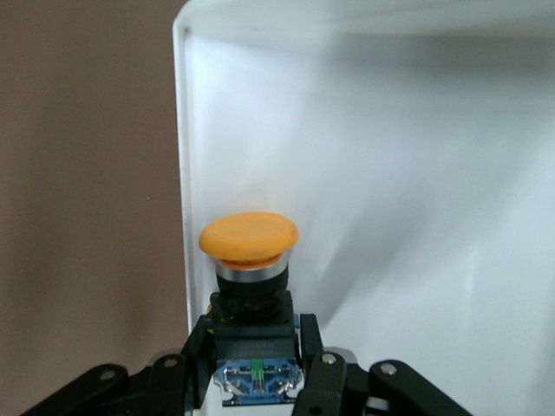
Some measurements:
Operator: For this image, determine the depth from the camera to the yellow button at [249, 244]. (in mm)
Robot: 122 mm
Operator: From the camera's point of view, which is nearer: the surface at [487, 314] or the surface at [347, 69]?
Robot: the surface at [347, 69]
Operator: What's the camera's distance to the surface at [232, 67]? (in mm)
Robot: 157 mm
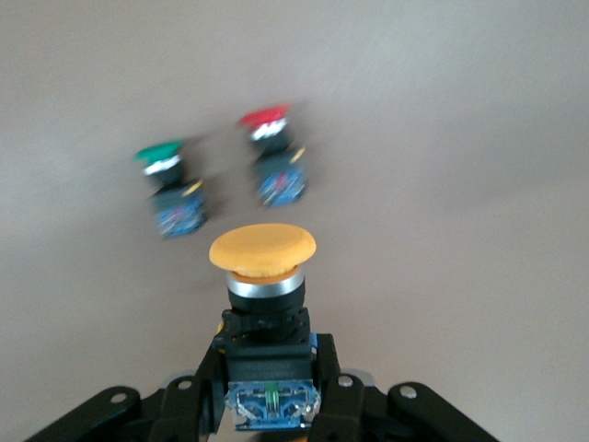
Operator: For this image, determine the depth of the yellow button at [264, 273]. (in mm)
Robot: 122 mm
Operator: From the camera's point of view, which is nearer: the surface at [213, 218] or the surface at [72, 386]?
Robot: the surface at [213, 218]
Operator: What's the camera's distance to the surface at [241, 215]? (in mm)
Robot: 339 mm
